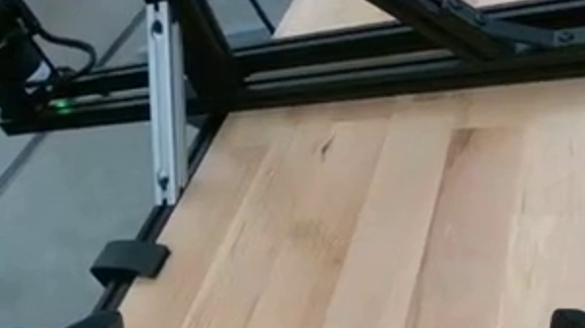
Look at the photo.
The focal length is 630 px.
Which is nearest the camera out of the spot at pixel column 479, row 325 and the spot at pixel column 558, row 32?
the spot at pixel column 479, row 325
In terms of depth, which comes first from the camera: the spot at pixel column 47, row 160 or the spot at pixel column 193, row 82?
the spot at pixel column 193, row 82
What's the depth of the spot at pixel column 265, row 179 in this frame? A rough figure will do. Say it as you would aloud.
forty-six centimetres
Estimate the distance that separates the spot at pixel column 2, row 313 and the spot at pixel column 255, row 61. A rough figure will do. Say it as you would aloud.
one hundred forty-seven centimetres
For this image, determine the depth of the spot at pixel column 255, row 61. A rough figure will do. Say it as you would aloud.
fifty-five centimetres
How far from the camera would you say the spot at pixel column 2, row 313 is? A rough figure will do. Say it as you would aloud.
one hundred sixty-nine centimetres
